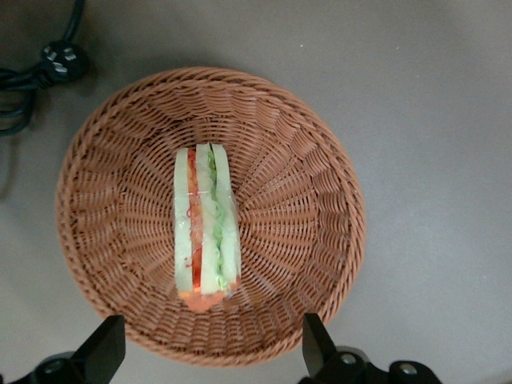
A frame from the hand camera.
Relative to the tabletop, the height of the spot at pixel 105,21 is 0.0 cm.
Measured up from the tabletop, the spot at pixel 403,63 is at 0.0 cm.
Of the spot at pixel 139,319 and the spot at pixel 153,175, the spot at pixel 153,175 is lower.
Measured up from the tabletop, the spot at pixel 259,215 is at 1.8 cm.
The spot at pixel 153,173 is 1.9 cm above the tabletop.
